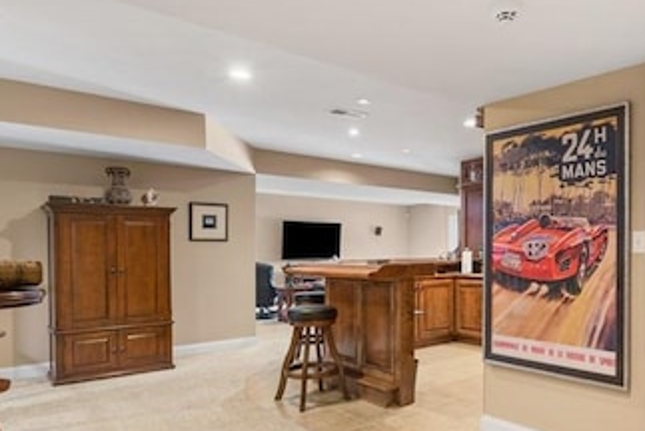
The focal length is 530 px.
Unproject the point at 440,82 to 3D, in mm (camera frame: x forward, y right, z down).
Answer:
(2925, 664, -727)

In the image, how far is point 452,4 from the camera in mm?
2027

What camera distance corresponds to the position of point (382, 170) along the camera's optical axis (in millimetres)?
7862

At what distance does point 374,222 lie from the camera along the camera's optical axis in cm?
1153

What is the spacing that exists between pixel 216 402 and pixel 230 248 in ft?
8.39

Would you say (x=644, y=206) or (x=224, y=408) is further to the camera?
(x=224, y=408)

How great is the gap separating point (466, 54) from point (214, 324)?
15.7 feet

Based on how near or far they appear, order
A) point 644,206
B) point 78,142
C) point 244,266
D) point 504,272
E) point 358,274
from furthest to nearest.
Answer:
point 244,266 > point 78,142 > point 358,274 > point 504,272 > point 644,206

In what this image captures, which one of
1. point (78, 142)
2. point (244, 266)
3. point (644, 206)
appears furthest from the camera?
point (244, 266)

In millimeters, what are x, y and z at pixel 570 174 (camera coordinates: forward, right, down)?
(2625, 1308, -222)

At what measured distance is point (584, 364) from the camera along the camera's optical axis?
2494mm

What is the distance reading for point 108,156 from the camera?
5812 mm

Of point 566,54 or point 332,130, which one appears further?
point 332,130

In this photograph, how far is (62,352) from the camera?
5.09 m

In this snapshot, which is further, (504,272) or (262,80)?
(262,80)

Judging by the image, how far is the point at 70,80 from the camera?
449 cm

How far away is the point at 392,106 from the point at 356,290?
1587mm

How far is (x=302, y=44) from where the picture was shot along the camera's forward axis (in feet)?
8.52

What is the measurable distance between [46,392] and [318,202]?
21.8ft

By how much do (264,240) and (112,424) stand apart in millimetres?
6564

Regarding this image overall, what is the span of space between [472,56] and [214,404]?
123 inches

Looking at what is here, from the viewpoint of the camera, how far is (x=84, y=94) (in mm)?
4809

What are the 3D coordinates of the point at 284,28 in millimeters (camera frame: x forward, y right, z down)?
(2439, -129, -786)
